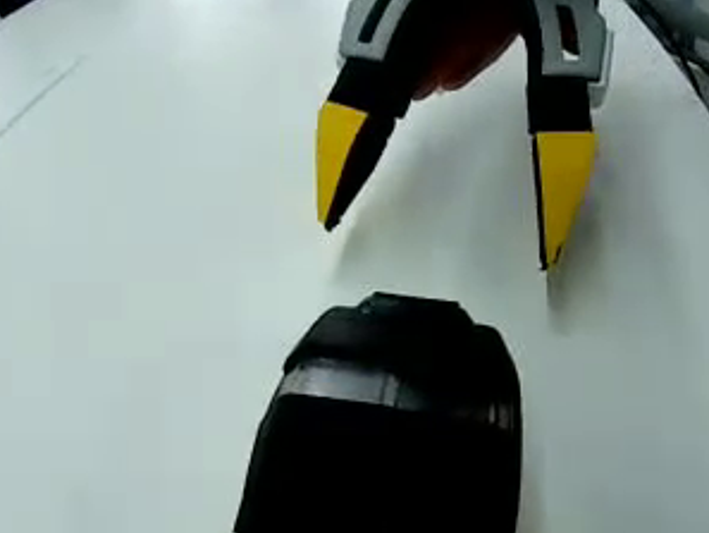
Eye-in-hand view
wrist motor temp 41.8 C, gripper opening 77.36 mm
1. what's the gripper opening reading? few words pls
77.36 mm
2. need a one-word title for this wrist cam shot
Gripper
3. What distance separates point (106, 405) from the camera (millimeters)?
Roughly 178 mm from the viewpoint.
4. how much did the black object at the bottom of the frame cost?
Can't tell its price from the photo.
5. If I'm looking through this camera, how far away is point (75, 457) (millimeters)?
Looks like 163 mm.
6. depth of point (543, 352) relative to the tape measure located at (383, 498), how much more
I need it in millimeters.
Looks like 117 mm.
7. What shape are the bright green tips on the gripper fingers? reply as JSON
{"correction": "the tips are yellow and black, not green", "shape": "tapered to a point"}
